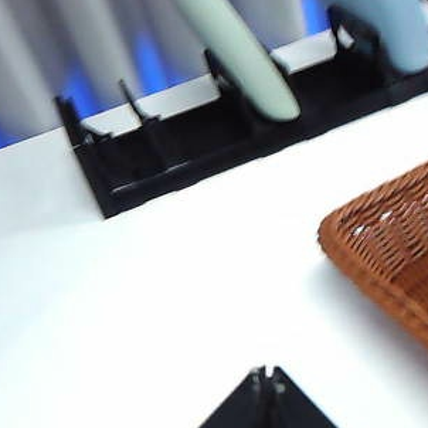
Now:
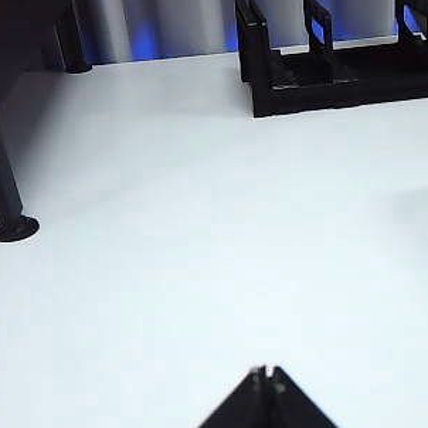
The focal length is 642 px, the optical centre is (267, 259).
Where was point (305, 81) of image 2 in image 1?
[141, 172]
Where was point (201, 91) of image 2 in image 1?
[49, 190]
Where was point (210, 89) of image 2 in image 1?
[56, 186]
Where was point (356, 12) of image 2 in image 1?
[177, 54]
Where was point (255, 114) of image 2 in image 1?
[105, 215]
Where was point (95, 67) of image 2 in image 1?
out of view
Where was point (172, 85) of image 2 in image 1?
[18, 186]
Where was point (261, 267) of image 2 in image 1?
[137, 415]
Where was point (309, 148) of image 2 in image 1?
[159, 250]
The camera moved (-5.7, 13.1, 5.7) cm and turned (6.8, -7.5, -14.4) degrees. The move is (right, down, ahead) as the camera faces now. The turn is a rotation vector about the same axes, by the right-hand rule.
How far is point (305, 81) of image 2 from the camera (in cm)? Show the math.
Match in image 1: (141, 172)
Lens distortion: small
Corrected for the turn = (141, 172) rotated by (-6.8, 7.5, 14.4) degrees = (242, 231)
Parallax in y = 231 - 81 = 150 px
Pixels from centre = 231 - 259 = -28 px
Depth = (focal length * move down - pixels from centre * move ahead) / parallax = (642 * 13.1 - (-28) * 5.7) / 150 = (8410.2 - (-159.6)) / 150 = 8569.8 / 150 = 57.1 cm
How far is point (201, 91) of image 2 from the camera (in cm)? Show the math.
Match in image 1: (49, 190)
Lens distortion: small
Corrected for the turn = (49, 190) rotated by (-6.8, 7.5, 14.4) degrees = (154, 227)
Parallax in y = 227 - 91 = 136 px
Pixels from centre = 227 - 259 = -32 px
Depth = (focal length * move down - pixels from centre * move ahead) / parallax = (642 * 13.1 - (-32) * 5.7) / 136 = (8410.2 - (-182.4)) / 136 = 8592.6 / 136 = 63.2 cm
